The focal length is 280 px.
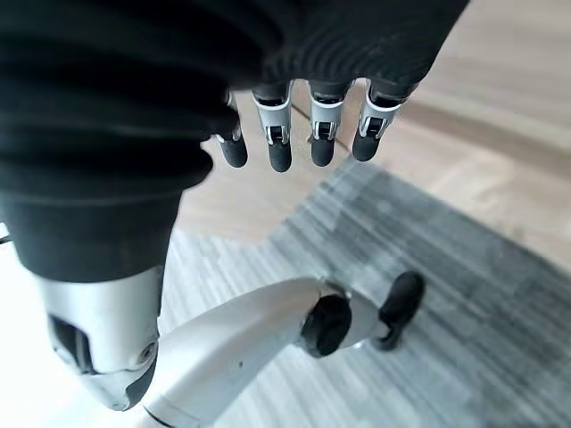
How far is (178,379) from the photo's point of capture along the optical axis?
0.754 feet

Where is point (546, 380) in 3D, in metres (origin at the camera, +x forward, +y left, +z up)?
(0.439, -0.440, -0.243)

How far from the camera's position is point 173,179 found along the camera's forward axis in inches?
2.49

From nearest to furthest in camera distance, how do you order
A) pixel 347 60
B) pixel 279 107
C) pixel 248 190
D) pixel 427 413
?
1. pixel 347 60
2. pixel 279 107
3. pixel 427 413
4. pixel 248 190

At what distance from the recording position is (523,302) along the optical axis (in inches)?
18.84

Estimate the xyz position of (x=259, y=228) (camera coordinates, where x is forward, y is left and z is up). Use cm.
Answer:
(88.8, 3.8, -0.2)

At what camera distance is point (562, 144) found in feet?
1.349

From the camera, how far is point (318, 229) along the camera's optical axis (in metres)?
0.785

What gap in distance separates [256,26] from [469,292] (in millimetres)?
626

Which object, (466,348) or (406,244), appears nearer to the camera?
(466,348)

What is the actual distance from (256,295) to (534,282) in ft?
1.617

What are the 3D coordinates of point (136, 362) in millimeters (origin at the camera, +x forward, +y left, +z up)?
(135, 64, -64)

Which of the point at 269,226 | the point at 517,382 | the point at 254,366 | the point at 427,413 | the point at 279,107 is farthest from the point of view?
the point at 269,226

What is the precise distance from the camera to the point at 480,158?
0.493 meters

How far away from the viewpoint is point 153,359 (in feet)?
0.500

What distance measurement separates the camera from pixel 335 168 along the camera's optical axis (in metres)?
0.784

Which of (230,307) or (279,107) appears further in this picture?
(230,307)

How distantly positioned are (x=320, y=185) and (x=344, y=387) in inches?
20.26

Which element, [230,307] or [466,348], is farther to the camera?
[466,348]

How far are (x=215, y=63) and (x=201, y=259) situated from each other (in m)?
1.096

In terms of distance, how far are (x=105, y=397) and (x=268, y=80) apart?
0.173 m

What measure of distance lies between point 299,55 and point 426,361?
0.650 meters

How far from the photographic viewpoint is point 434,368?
54.4 cm
